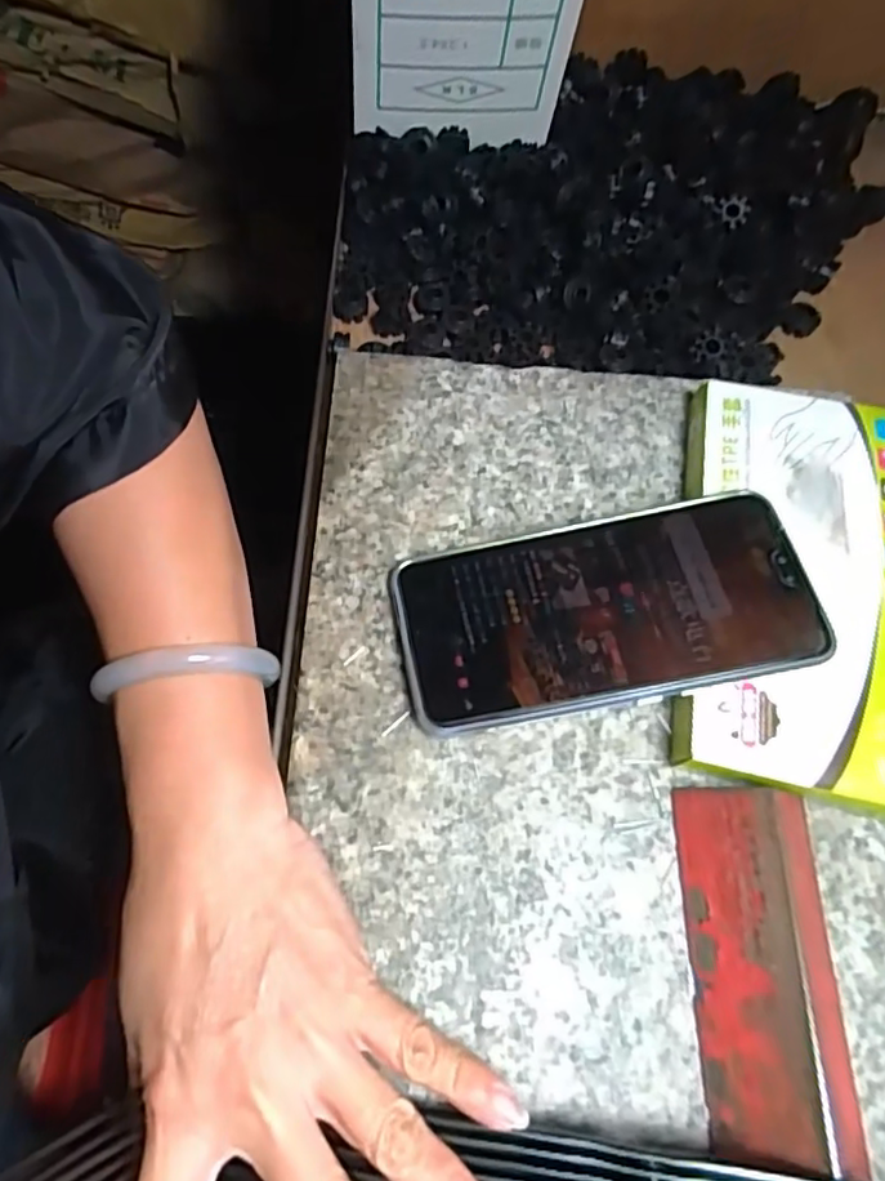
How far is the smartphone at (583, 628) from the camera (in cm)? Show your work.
Edges: (400, 657), (806, 572)
Physical size across the line of sight ≈ 16.6 cm
Size in pixels = √((806 - 400)² + (657 - 572)²) = 415 px
Focal length ≈ 740 px
Distance = focal length · physical size / size in pixels = 740 · 16.6 / 415 = 29.6 cm
